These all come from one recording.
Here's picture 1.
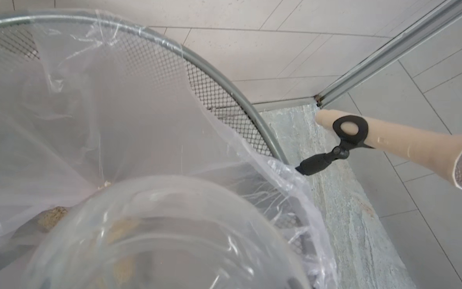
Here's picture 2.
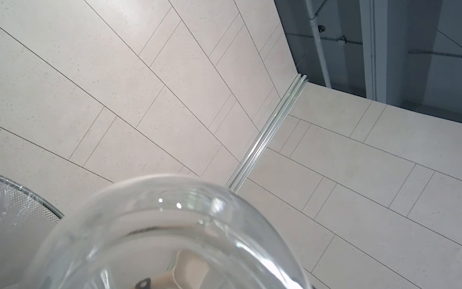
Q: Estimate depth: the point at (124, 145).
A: 0.573 meters, roughly.
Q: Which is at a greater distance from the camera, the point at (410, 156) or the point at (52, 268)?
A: The farther one is the point at (410, 156).
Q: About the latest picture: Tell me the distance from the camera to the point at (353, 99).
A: That's 0.947 meters.
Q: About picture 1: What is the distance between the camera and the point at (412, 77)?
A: 0.690 meters or so.
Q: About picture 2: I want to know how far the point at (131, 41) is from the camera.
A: Maybe 0.490 meters.
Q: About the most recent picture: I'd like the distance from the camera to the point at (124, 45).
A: It's about 0.482 meters away.
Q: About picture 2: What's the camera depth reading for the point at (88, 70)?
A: It's roughly 0.448 meters from the lens.
